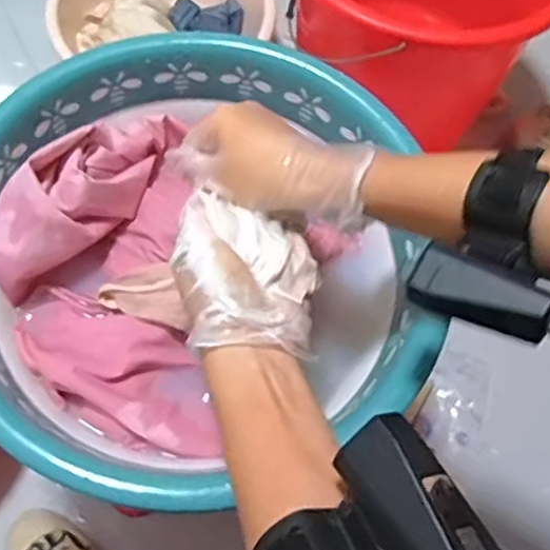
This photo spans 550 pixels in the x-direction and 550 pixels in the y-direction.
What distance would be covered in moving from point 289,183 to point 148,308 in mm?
167

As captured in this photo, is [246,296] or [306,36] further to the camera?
[306,36]

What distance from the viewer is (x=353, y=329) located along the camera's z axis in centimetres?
53.6

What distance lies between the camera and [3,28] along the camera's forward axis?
1085mm

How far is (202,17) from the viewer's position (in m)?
0.999

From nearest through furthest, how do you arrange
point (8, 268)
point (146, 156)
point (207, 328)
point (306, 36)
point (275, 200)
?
1. point (207, 328)
2. point (275, 200)
3. point (8, 268)
4. point (146, 156)
5. point (306, 36)

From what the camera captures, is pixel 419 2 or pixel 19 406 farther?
pixel 419 2

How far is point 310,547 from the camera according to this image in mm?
276

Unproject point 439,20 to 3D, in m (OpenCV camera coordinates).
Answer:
(0.232, -0.364, 0.971)

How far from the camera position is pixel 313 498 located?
0.302 m

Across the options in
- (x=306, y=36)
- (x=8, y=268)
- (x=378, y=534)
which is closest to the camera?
(x=378, y=534)

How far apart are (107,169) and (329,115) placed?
193 mm

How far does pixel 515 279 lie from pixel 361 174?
10.1 centimetres

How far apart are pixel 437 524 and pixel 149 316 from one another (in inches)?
11.90

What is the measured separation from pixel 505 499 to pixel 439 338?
17.43 inches

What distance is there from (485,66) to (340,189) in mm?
602

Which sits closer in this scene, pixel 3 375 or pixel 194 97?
pixel 3 375

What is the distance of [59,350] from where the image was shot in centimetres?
51.0

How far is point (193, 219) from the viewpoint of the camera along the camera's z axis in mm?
400

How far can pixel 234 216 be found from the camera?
0.410m

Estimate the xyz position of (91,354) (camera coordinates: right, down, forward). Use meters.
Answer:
(-0.141, 0.060, 0.503)

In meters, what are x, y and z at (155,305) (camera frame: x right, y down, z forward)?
(-0.093, 0.023, 0.514)

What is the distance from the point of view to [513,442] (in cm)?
97.1
